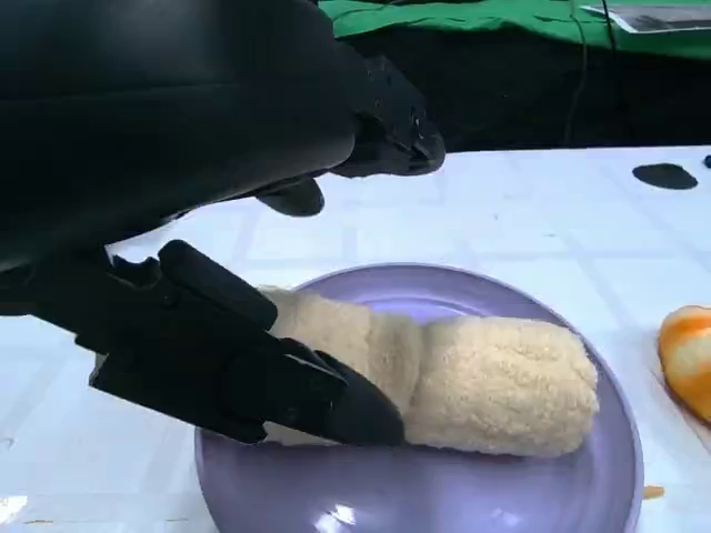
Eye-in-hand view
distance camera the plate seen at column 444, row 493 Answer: 19.2cm
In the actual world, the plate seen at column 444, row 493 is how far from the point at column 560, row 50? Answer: 70.7cm
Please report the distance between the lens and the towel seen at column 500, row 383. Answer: 18.1cm
